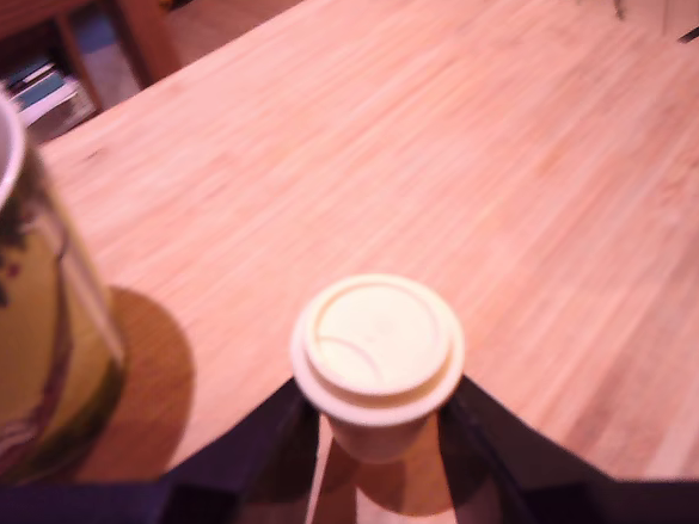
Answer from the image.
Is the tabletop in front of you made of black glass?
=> No, it looks like light wood.
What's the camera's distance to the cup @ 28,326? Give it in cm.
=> 11.0 cm.
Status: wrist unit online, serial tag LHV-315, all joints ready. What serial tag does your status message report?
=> The serial tag reported is LHV-315.
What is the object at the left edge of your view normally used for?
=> Holding drinks.
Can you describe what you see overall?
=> I'm looking down at a light wooden tabletop with a small cream-coloured, round-topped object between my dark gripper fingers. A decorated yellow-green mug is partly visible at the left edge. Some blurry items and brown wooden furniture can be seen in the background at the upper left.
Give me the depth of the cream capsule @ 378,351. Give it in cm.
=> 9.2 cm.
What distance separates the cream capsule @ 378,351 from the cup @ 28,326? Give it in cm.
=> 7.2 cm.
